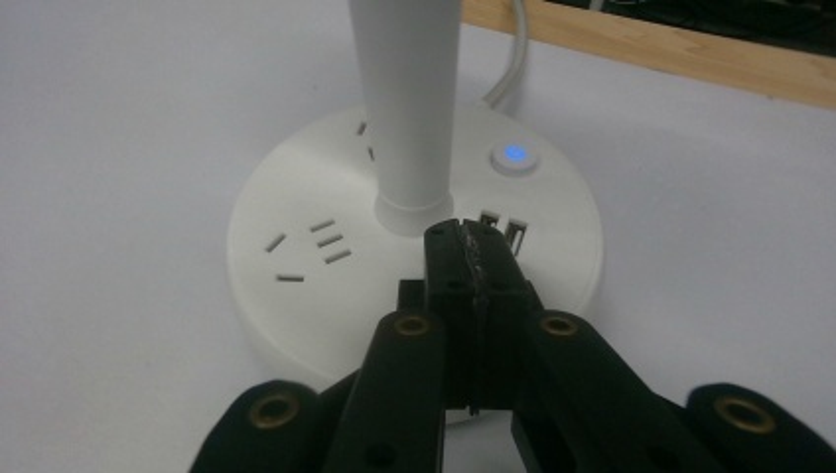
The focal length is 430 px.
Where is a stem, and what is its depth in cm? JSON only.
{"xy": [411, 97], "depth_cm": 9.3}
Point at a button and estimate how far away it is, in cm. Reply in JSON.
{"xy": [513, 154], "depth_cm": 14.7}
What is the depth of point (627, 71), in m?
0.235
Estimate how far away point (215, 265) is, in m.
0.158
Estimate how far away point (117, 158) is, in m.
0.195
